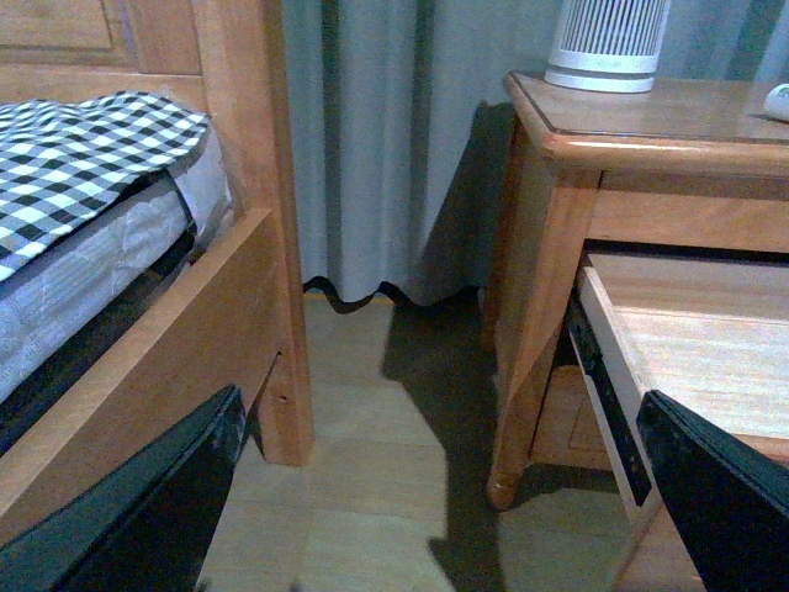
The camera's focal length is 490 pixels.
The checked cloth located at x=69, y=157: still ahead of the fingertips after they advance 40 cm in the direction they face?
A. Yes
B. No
B
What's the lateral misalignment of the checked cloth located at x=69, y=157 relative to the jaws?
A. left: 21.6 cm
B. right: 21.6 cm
A
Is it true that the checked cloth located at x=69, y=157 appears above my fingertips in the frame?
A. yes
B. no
A
